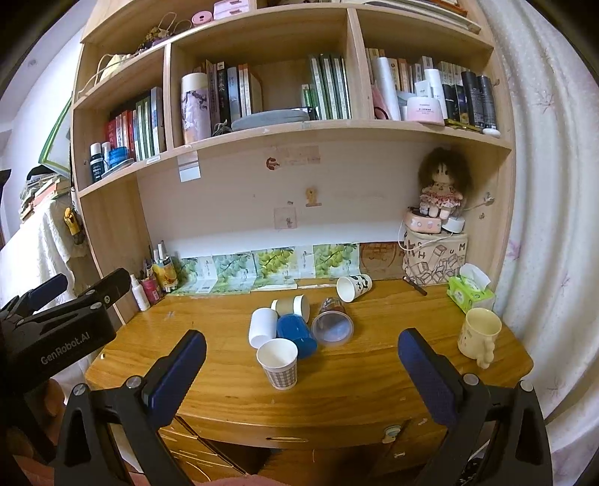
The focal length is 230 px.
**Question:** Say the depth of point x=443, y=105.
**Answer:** It's roughly 37.2 centimetres from the lens.

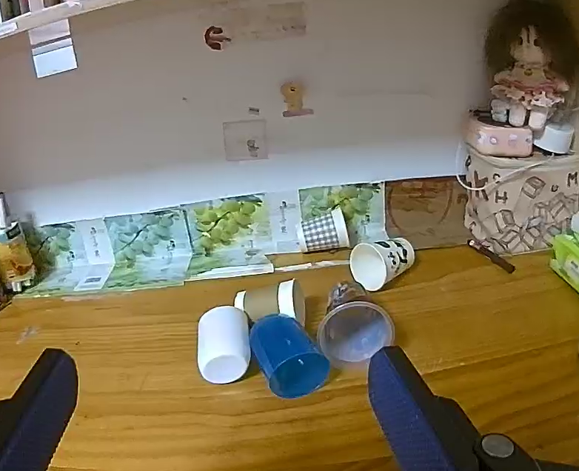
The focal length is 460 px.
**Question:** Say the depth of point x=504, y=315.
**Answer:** It's roughly 59.3 centimetres from the lens.

